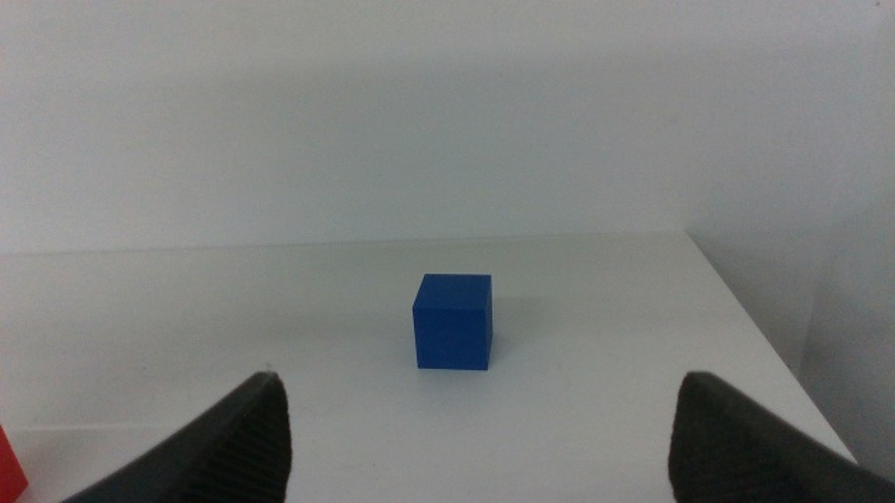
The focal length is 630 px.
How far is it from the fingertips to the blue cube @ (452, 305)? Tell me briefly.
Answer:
The straight-line distance between the gripper tips and the blue cube @ (452, 305) is 30.6 centimetres.
